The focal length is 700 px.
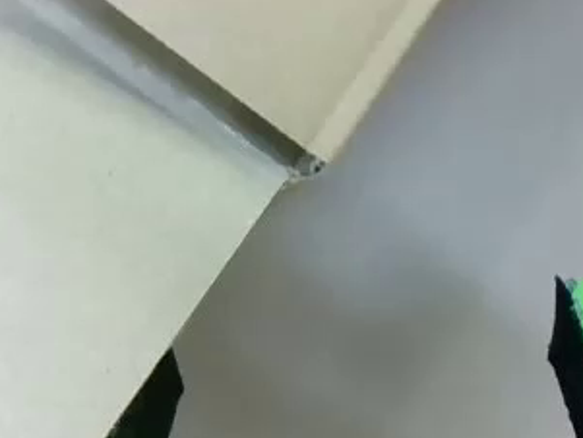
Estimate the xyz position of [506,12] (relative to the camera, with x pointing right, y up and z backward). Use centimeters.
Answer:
(8.2, 7.8, -25.2)

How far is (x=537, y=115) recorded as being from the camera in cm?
25.1

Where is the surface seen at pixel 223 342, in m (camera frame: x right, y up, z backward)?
(-0.024, -0.043, -0.241)

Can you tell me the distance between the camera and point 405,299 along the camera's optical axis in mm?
245

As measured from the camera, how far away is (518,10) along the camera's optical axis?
25.3 cm

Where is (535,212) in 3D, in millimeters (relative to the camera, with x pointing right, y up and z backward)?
(90, 1, -249)

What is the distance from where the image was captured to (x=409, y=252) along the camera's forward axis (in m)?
0.246

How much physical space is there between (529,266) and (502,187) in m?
0.031

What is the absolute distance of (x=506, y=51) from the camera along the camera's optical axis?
251mm

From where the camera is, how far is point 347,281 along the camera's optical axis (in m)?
0.244

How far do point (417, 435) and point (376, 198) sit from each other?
8.7cm

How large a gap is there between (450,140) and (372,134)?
29 mm

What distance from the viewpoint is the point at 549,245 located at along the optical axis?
24.9 centimetres

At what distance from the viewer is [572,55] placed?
0.830 ft

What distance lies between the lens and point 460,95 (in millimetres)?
250

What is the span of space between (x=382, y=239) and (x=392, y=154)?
3.1 centimetres

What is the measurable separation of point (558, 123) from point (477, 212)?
48 mm
